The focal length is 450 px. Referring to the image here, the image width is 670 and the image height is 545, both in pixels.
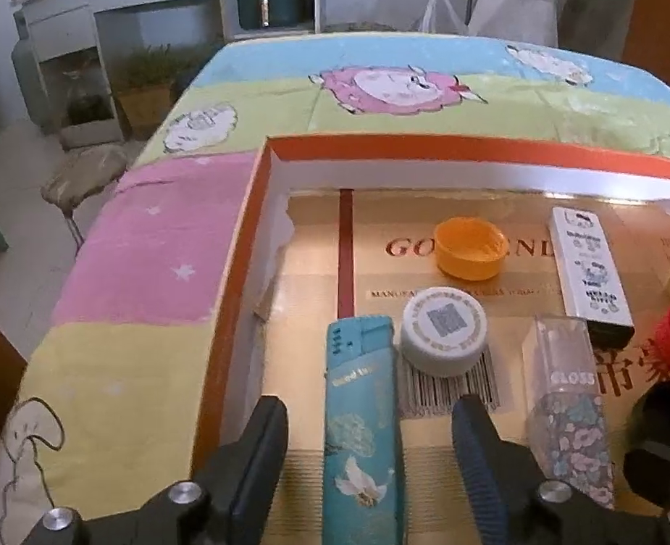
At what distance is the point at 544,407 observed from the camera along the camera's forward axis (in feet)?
0.379

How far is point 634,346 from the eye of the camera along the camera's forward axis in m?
0.145

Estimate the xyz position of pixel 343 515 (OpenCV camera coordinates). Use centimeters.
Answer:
(0.1, 6.3, 10.4)

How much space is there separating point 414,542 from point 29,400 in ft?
0.491

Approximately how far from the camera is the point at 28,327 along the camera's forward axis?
3.282 ft

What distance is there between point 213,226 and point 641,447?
19.8 cm

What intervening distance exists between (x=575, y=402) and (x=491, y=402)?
0.030 m

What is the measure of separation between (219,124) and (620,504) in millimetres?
310

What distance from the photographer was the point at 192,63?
5.172 feet

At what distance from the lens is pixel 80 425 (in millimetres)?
134

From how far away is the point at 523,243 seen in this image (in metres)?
0.191

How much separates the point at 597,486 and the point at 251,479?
0.090m

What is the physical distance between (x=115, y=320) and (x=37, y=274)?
127.2 cm

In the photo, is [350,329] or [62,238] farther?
[62,238]

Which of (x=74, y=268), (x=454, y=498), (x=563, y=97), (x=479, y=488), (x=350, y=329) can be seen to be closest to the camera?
(x=479, y=488)

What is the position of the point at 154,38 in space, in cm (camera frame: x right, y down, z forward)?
(-77.5, -98.5, 158.0)

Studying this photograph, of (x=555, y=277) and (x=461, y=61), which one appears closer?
(x=555, y=277)

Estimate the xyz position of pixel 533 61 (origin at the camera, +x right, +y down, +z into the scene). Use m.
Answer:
(0.201, -0.222, 0.393)

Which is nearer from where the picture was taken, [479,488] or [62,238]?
[479,488]

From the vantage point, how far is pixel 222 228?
20.7cm

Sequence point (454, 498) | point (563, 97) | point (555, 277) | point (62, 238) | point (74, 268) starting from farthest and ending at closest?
point (62, 238) > point (563, 97) > point (74, 268) > point (555, 277) > point (454, 498)

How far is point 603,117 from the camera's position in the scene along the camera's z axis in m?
0.303

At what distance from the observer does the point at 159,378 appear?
0.150 metres
